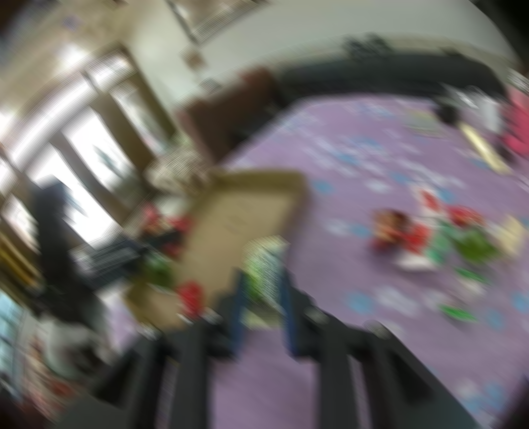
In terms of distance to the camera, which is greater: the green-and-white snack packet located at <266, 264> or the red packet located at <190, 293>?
The red packet
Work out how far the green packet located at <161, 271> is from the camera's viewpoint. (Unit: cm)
27.2 centimeters
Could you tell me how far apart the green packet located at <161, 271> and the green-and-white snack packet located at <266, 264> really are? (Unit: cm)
22.6 centimeters
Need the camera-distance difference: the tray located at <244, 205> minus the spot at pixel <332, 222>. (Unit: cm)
9.2 centimeters
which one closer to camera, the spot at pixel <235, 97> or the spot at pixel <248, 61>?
The spot at pixel <235, 97>
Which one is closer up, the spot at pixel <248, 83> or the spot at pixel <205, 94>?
The spot at pixel <205, 94>
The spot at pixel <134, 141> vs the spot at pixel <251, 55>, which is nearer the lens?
The spot at pixel <251, 55>
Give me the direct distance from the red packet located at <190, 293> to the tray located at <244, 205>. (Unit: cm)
17.3 centimeters
